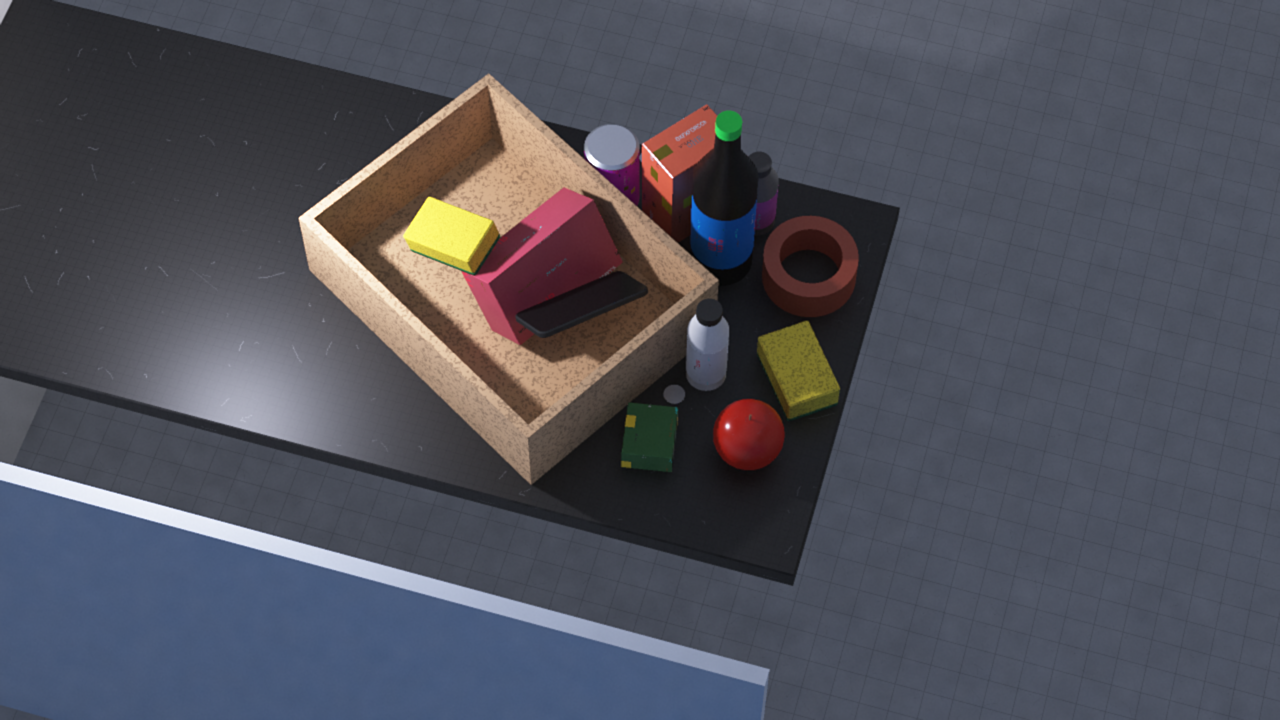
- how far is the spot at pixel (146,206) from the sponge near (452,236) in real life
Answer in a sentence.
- That's roughly 0.43m.
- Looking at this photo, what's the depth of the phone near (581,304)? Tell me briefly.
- Roughly 3.19m.
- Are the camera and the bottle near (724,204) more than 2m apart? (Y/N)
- Y
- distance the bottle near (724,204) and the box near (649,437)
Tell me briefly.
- Around 0.28m, point to point.
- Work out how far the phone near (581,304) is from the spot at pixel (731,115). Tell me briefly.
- Straight line: 0.30m.
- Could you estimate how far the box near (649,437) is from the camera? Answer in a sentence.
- The camera is 3.15m from the box near (649,437).
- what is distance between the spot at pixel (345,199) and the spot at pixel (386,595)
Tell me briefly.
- Straight line: 0.51m.
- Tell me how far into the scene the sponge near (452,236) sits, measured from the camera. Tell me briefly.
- Somewhere near 3.18m.
